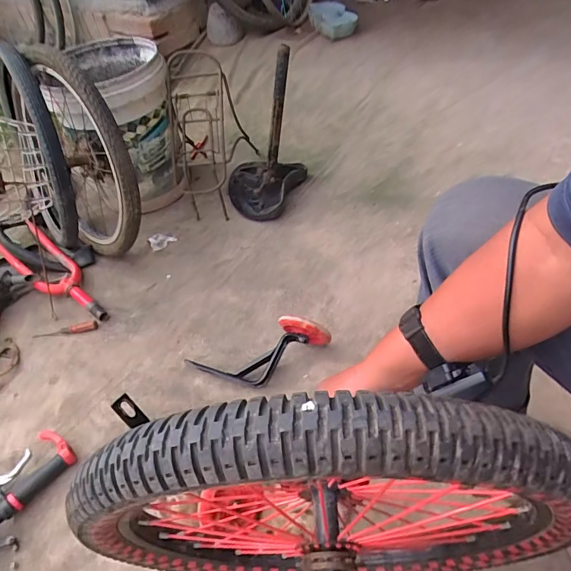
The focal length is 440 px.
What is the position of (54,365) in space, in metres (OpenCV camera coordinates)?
(-0.475, 0.165, 0.895)

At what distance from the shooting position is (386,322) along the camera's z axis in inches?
36.39

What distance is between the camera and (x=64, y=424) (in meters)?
0.838

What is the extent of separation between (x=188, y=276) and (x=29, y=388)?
413 mm

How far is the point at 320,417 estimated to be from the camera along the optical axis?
0.268m

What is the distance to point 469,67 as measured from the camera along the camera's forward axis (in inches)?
48.76

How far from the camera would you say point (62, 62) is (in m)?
0.877

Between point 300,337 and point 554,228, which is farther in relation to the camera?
point 300,337

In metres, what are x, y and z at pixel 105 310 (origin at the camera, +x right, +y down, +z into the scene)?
(-0.426, 0.060, 1.034)

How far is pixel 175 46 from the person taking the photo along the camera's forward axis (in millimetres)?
1442

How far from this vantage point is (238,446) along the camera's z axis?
271mm

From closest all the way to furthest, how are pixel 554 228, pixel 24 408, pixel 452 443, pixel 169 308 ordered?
pixel 452 443 → pixel 554 228 → pixel 24 408 → pixel 169 308

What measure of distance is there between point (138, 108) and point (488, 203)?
867mm

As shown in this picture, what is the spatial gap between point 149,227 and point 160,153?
0.644ft

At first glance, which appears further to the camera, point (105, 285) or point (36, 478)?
point (105, 285)

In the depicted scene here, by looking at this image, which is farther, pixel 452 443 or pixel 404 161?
pixel 404 161

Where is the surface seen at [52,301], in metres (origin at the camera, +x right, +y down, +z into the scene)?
(-0.562, 0.039, 1.052)

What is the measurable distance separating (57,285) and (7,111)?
1.658 feet

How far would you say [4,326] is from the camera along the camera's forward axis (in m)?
1.021

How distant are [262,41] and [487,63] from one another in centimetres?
70.5

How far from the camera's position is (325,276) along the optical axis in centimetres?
101.7

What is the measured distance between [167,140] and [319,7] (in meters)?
0.718

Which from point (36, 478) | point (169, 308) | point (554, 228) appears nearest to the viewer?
point (554, 228)
